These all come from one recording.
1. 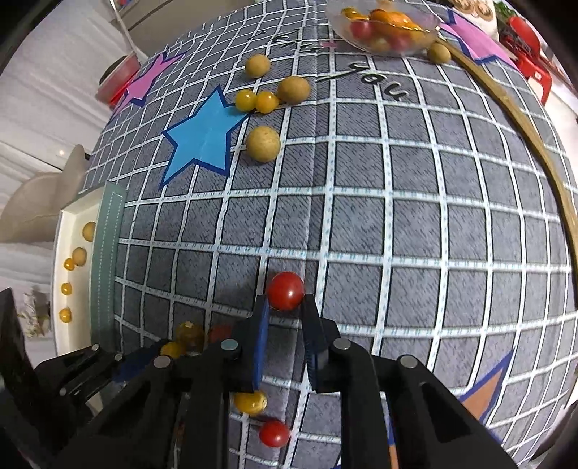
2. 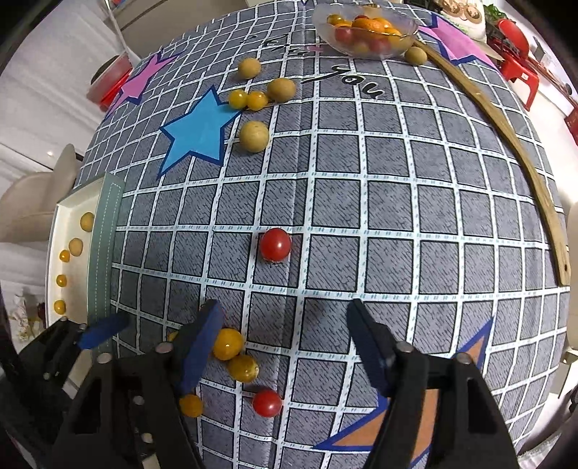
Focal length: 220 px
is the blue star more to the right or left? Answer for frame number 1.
left
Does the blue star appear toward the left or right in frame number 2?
left
